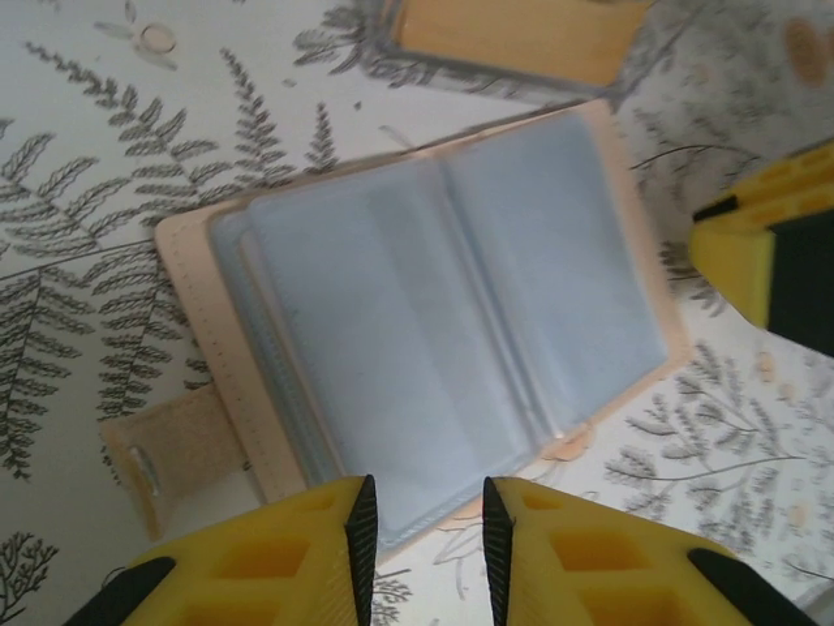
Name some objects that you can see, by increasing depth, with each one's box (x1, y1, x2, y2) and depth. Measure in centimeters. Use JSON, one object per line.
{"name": "open beige card wallet", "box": [104, 102, 688, 550], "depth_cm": 14.5}
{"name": "clear plastic box", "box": [357, 0, 704, 108], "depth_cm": 15.3}

